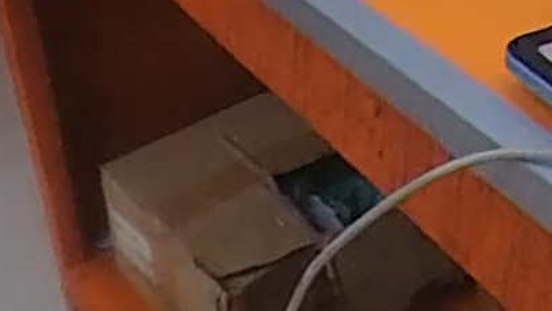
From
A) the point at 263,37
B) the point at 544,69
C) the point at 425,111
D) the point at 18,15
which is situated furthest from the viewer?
the point at 18,15

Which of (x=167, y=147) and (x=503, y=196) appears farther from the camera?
(x=167, y=147)

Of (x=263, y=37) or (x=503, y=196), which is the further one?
(x=263, y=37)

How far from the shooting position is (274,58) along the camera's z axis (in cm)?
41.8

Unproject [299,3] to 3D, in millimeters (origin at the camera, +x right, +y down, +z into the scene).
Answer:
(9, -62, 371)

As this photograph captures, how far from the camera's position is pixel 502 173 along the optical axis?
0.956 feet

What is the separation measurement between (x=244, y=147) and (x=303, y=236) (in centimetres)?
16.7

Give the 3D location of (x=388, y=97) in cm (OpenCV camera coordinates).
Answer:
(4.2, -2.2, 34.2)

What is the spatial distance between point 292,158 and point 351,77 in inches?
28.10

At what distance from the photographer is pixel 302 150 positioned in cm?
106.0

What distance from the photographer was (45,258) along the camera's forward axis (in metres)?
1.368

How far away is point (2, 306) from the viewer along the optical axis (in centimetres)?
131.6

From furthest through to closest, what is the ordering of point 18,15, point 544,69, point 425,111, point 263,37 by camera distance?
1. point 18,15
2. point 263,37
3. point 425,111
4. point 544,69

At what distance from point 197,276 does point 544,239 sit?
2.395ft

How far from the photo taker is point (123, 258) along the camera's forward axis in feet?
3.725

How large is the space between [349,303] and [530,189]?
742 mm

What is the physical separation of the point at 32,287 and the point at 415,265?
66.1 cm

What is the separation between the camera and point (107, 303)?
114.9cm

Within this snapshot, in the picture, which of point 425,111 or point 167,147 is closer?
point 425,111

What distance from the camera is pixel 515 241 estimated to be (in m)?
0.304

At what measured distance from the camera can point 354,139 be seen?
377 millimetres

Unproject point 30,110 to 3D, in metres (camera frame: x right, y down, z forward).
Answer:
(-0.296, -0.055, 1.113)
